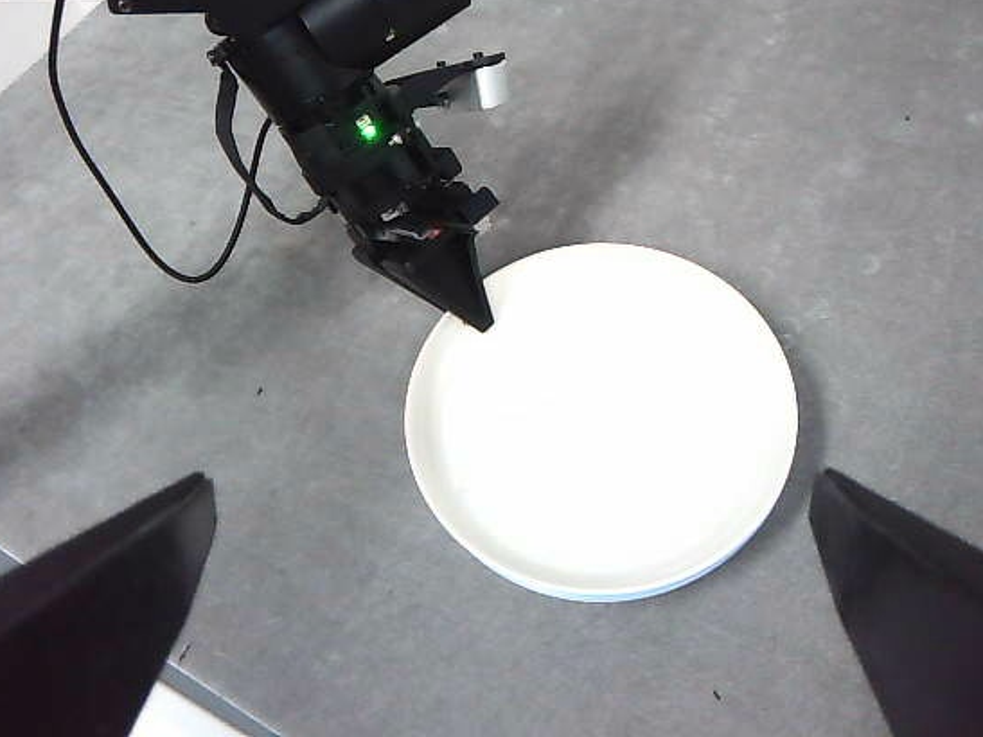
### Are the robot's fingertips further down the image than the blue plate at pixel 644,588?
no

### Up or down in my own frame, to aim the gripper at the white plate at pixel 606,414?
down

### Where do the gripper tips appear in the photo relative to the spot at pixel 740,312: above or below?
below

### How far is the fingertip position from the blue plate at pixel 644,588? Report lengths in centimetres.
28.8

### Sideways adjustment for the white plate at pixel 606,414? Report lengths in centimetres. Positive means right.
5.3

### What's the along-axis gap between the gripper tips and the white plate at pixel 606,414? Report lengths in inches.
11.7

